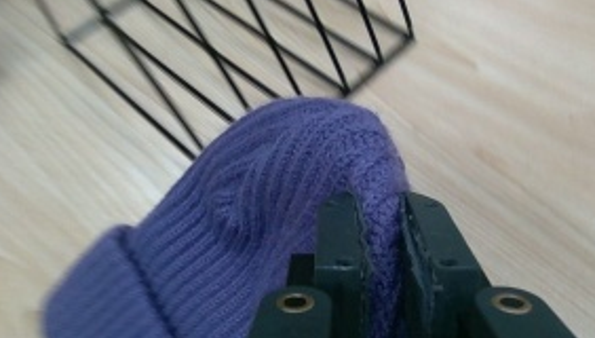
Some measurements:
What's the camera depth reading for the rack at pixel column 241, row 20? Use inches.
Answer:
13.2in
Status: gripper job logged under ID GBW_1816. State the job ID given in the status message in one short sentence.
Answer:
The job ID is GBW_1816.
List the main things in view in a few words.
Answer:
Purple knit beanie, black wire rack, gripper jaws, light wood-look surface
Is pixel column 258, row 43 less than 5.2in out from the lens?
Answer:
No
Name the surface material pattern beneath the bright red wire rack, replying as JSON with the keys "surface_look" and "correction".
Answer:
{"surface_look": "light wood grain", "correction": "the wire rack is black, not bright red"}
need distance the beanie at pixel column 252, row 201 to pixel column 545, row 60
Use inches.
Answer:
8.8in
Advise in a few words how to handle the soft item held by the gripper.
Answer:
Grip gently; avoid snagging the knit
